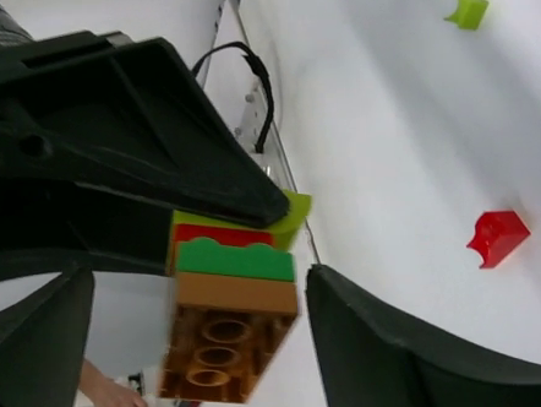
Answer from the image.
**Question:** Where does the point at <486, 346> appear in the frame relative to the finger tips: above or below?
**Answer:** Below.

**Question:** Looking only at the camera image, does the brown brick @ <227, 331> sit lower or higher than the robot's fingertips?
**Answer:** Lower.

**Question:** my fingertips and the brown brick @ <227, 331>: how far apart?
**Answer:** ~0.027 m.

